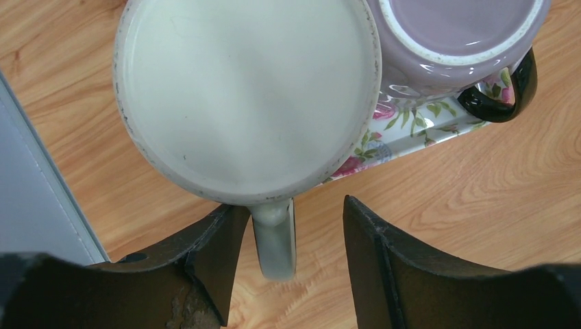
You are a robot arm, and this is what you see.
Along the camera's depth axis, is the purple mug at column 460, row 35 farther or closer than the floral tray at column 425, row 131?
closer
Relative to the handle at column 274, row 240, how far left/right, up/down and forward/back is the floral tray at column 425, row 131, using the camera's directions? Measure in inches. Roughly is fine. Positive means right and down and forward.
[4, -2, 3]
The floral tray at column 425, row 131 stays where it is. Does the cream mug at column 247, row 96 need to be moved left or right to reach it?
right
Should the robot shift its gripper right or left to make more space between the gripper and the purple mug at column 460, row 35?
left
